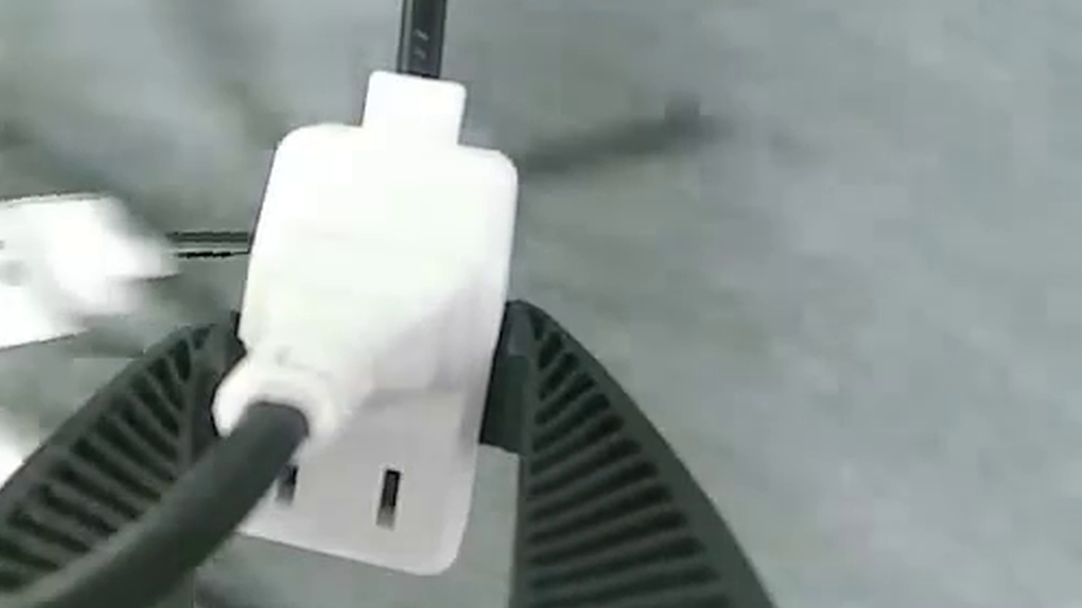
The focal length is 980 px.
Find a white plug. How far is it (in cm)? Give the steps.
Pixel: (374, 298)
Opposite edges: (325, 552), (407, 77)
Apparent span = sqrt((407 - 325)^2 + (552 - 77)^2) = 482 px
Physical span ≈ 6.3 cm
Distance = focal length * physical span / apparent span = 980 * 6.3 / 482 = 12.8 cm
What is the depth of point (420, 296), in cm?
12.1
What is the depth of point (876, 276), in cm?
22.8
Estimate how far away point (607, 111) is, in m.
0.228
